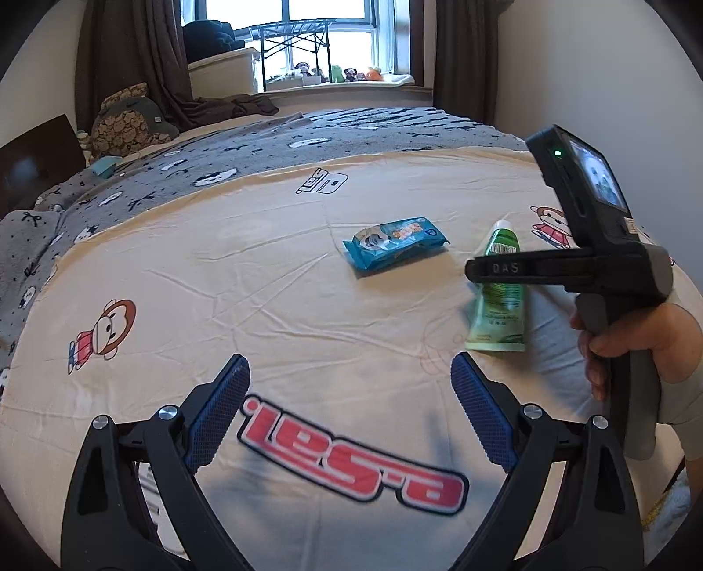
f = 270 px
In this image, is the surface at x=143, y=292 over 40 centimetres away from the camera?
Nope.

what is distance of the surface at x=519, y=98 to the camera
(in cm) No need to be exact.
115 centimetres.

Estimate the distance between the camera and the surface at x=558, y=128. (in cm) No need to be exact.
11 centimetres.

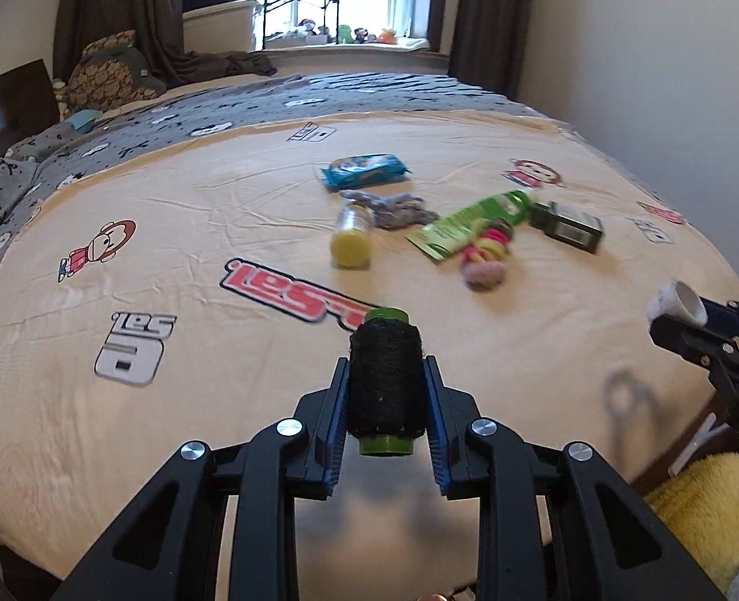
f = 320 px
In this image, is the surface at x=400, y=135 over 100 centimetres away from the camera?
Nope.

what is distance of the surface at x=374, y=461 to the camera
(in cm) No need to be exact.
15 centimetres.

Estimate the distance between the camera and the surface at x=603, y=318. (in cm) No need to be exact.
21 centimetres.

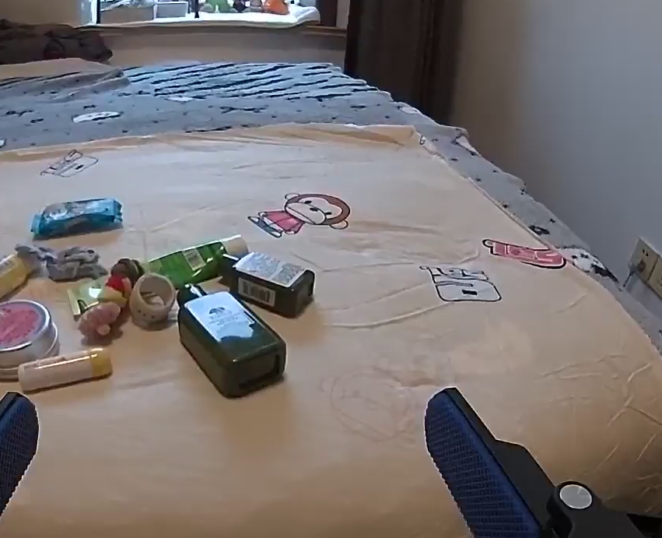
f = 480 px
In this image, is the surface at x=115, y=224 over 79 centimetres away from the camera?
Nope.

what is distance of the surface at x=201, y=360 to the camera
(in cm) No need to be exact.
32 centimetres.

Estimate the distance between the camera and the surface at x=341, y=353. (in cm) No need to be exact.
36 centimetres.

